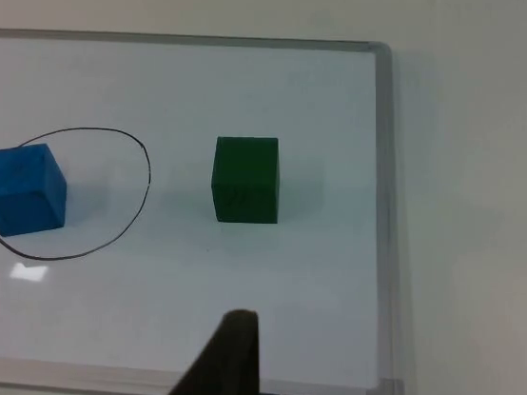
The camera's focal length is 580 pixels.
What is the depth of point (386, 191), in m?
0.486
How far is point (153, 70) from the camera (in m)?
0.597
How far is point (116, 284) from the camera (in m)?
0.437
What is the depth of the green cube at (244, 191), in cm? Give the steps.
Physical size ≈ 6.8 cm
Opposite edges: (244, 221), (246, 137)
Apparent size = √((246 - 244)² + (221 - 137)²) = 84 px
Depth = focal length × physical size / apparent size = 580 × 6.8 / 84 = 47.0 cm
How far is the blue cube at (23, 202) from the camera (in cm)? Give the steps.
Physical size ≈ 6.7 cm
Opposite edges: (16, 148), (28, 233)
Apparent size = √((28 - 16)² + (233 - 148)²) = 86 px
Depth = focal length × physical size / apparent size = 580 × 6.7 / 86 = 45.2 cm
